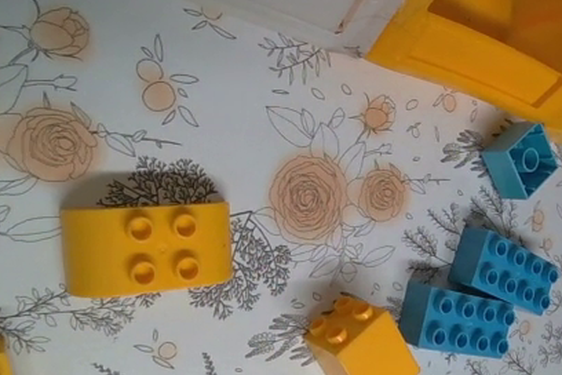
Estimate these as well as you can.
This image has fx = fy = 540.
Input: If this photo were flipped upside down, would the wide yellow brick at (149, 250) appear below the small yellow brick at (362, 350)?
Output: Yes.
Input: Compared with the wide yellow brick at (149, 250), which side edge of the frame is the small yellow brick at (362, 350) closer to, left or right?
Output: Right.
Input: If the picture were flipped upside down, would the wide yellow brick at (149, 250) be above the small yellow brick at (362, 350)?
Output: No.
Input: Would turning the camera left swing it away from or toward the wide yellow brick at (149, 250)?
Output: Toward.
